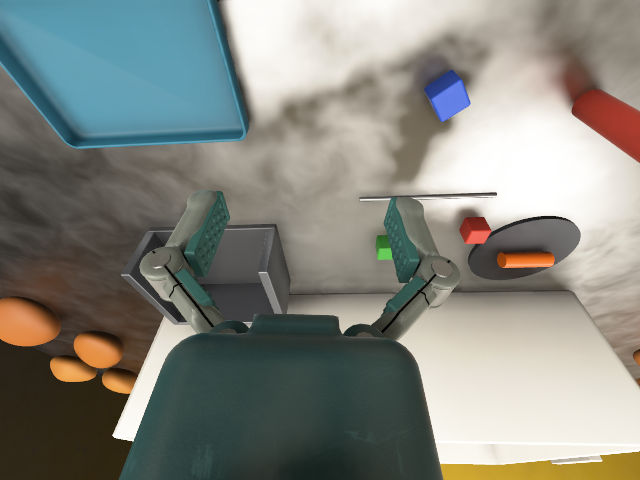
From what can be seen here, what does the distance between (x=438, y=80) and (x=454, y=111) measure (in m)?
0.03

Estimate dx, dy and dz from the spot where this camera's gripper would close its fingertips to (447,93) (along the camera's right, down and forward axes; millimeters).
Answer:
(107, -102, 95)

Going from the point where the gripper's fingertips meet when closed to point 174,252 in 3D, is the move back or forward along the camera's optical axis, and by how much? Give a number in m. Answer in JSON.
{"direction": "back", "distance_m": 0.030}

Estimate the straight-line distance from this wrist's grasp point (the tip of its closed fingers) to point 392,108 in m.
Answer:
0.18

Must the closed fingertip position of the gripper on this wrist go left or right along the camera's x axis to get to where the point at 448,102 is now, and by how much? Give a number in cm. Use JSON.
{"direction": "right", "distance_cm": 11.1}

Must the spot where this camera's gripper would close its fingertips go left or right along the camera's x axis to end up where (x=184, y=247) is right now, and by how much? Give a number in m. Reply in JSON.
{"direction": "left", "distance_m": 0.042}

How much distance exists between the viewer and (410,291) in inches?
3.27

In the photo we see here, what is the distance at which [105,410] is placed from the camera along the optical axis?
168.7 centimetres

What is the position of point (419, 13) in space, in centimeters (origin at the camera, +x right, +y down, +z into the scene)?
(7.3, -16.7, 19.8)

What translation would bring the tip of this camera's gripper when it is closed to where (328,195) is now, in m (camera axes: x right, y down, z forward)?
(0.016, -0.039, 0.208)

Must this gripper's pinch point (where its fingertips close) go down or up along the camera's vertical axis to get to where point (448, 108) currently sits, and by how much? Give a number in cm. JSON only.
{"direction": "up", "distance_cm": 9.4}

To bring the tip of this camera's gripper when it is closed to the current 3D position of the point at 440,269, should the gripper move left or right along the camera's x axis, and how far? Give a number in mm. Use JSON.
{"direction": "right", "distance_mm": 45}

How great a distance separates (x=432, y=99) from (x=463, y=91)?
0.02 metres

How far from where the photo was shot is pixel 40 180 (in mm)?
318

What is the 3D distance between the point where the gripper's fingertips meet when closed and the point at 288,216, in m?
0.24

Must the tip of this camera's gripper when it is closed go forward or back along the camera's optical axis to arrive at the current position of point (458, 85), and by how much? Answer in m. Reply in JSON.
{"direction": "forward", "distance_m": 0.091}

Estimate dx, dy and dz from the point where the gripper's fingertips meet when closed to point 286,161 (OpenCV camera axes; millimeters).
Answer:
(-31, -70, 174)

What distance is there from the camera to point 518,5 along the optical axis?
0.635 feet

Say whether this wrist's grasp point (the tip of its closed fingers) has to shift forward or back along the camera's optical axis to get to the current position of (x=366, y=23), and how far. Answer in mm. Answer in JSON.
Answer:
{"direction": "forward", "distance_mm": 84}

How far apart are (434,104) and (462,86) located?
0.073 feet
